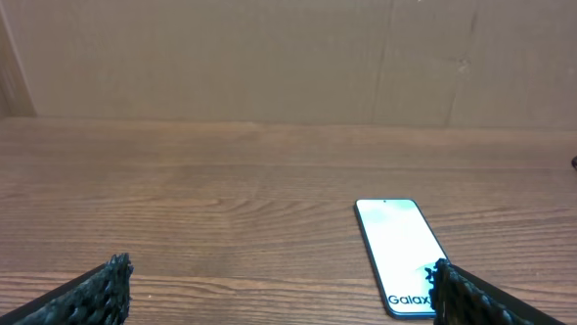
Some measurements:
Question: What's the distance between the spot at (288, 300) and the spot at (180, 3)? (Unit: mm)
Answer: 504 mm

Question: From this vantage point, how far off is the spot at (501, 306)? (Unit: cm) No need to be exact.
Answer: 7 cm

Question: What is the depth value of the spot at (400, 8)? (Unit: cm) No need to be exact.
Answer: 53 cm

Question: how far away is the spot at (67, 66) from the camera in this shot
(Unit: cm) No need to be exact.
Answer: 59 cm

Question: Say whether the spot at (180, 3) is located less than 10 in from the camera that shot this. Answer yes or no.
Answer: no

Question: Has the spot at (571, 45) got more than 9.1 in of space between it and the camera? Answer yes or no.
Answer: yes

